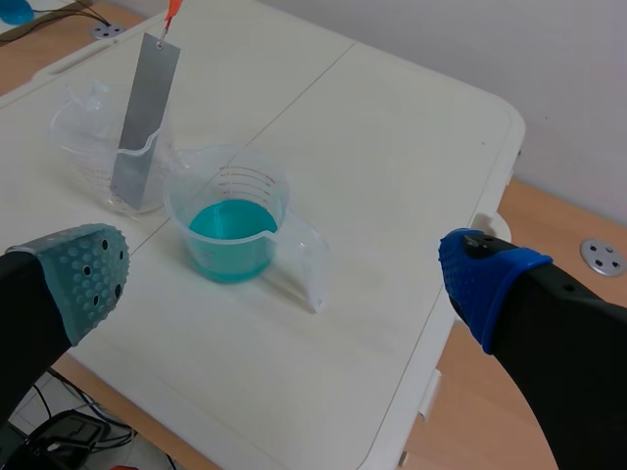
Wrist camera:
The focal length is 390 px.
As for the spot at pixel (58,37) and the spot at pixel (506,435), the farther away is the spot at pixel (58,37).
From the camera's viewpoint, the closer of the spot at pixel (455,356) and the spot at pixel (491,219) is the spot at pixel (491,219).
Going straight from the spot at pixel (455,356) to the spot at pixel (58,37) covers 1061 mm.
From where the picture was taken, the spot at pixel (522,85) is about 649 mm away.
